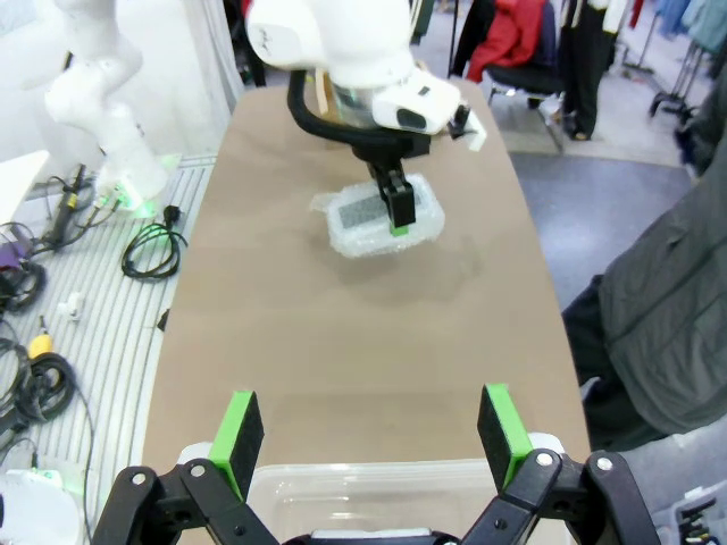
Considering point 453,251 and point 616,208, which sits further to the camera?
point 616,208

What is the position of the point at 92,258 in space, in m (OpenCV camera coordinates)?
(-0.653, -0.057, 0.845)

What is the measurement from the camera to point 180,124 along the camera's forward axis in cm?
190.0

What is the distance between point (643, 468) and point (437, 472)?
4.473ft

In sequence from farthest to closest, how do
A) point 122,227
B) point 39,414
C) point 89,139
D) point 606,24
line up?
point 89,139 → point 606,24 → point 122,227 → point 39,414

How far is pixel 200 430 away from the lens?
49.5 centimetres

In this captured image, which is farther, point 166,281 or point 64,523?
point 166,281

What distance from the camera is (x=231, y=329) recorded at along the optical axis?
57.9 cm

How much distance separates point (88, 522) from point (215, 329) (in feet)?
1.451

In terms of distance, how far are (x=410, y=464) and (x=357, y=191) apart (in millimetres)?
360

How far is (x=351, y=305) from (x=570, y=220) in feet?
5.532

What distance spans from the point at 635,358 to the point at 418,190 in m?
0.472

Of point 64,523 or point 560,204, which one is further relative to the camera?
point 560,204

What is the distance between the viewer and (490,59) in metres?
2.013

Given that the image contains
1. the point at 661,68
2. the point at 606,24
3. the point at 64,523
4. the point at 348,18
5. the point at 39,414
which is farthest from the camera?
the point at 661,68

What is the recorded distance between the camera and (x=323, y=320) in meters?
0.582

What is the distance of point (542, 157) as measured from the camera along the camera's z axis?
214.0 cm

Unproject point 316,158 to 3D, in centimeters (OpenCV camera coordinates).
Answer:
(-9.4, -24.2, 78.4)

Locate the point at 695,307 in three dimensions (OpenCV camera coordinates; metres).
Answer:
(0.481, 0.037, 0.464)

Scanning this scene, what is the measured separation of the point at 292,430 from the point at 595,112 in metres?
2.546

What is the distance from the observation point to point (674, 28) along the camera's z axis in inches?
80.02

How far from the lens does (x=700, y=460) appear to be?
1.158 m

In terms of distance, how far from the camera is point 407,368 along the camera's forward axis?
1.764ft
